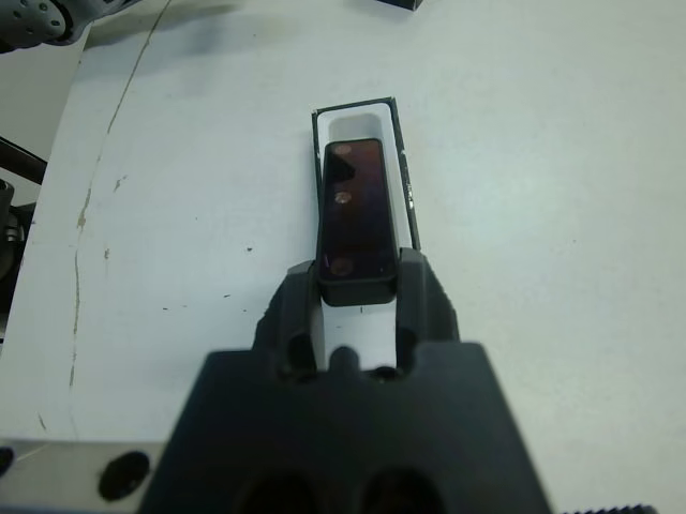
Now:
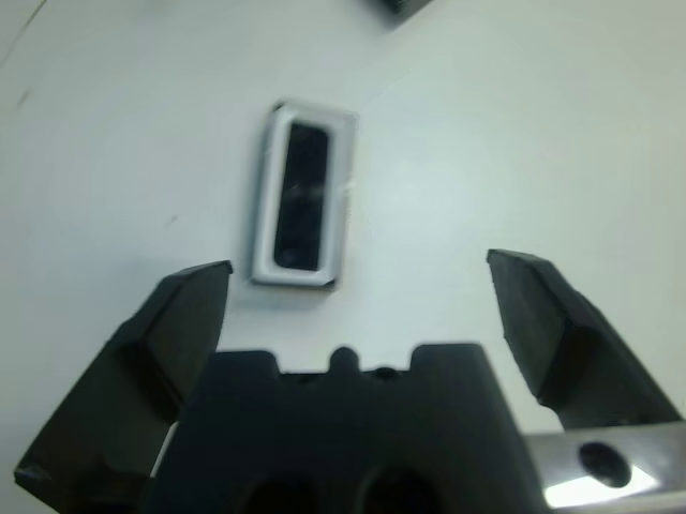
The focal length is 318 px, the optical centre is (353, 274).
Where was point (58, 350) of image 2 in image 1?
[170, 402]
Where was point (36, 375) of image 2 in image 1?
[155, 428]
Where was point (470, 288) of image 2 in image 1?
[583, 250]
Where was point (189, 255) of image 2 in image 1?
[264, 289]
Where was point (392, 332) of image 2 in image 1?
[496, 323]
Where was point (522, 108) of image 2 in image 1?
[578, 37]
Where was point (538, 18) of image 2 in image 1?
out of view
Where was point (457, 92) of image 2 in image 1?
[494, 50]
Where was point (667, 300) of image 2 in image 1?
out of view
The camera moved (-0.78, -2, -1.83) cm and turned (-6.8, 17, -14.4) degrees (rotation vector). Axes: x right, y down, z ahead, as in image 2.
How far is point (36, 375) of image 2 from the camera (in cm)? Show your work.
In image 1: (155, 428)
Lens distortion: too large to triangulate
Estimated depth ≈ 14.9 cm
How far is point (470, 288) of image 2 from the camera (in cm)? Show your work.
In image 1: (583, 250)
Lens distortion: small
With the camera's turn undone = (583, 250) rotated by (6.8, -17, 14.4) degrees = (467, 257)
Parallax in y = 257 - 288 = -31 px
Pixels from centre = 257 - 274 = -17 px
Depth = (focal length · move down - pixels from centre · move ahead) / parallax = (318 · (-2) - (-17) · (-1.83)) / (-31) = (-636 - 31.11) / (-31) = -667.11 / (-31) = 21.5 cm
